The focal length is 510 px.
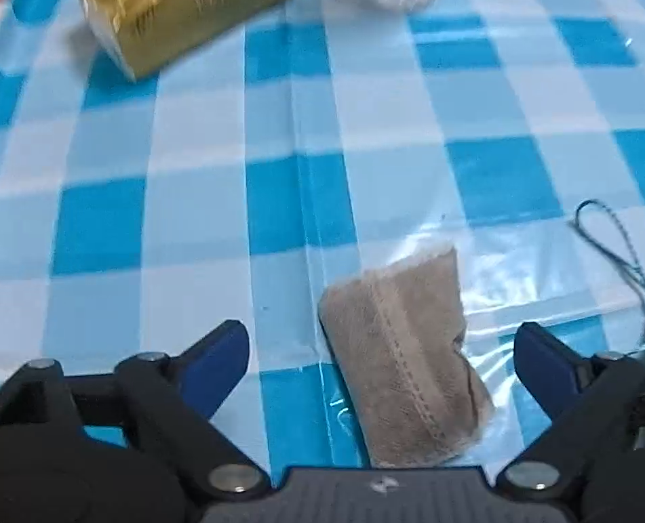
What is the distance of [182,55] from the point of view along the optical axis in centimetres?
29.9

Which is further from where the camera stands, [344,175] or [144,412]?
[344,175]

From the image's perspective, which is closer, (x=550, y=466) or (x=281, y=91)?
(x=550, y=466)

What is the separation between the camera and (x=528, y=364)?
0.412 ft

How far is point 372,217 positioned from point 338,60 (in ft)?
0.368

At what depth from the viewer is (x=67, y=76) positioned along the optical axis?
0.299 meters

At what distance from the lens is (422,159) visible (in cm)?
25.9

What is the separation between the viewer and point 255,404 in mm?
209

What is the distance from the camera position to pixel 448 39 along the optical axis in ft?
0.986

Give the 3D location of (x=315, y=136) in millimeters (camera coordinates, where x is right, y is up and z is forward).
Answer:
(-4, 67, 267)

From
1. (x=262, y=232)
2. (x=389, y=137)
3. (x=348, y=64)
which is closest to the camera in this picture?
(x=262, y=232)

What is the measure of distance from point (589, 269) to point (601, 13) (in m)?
0.233

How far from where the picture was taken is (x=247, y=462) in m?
0.067

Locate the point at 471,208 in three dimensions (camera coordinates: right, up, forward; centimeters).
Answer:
(7.4, 2.6, 24.5)

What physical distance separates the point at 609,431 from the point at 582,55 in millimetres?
312

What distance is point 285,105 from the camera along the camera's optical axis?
0.278 meters

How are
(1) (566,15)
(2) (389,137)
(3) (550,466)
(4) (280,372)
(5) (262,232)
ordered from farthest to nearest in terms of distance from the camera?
(1) (566,15)
(2) (389,137)
(5) (262,232)
(4) (280,372)
(3) (550,466)

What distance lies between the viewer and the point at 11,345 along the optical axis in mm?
221

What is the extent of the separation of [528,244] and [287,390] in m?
0.135

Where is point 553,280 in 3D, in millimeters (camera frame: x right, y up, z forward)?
(111, -11, 227)

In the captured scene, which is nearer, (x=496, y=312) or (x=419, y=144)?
(x=496, y=312)

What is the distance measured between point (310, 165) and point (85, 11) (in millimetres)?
188

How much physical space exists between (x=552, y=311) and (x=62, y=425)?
0.692 feet
